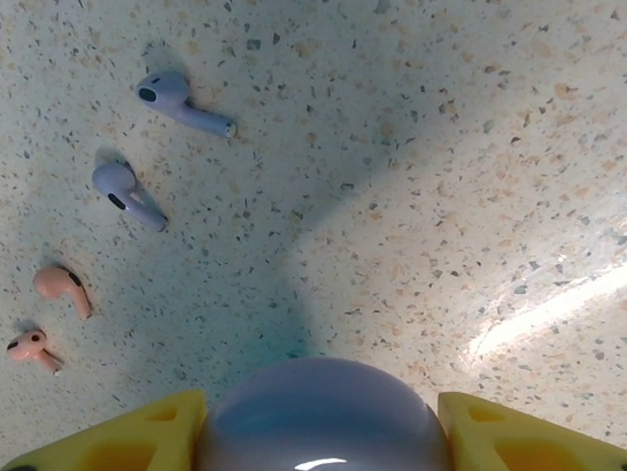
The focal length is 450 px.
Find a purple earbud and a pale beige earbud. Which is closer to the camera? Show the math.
Purple earbud: pixel (114, 179), depth ≈ 16.8 cm
Pale beige earbud: pixel (53, 280), depth ≈ 21.3 cm
Depths: 16.8 < 21.3
Answer: purple earbud
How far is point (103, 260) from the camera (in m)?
0.21
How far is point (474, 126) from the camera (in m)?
0.12
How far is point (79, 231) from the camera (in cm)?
20.4
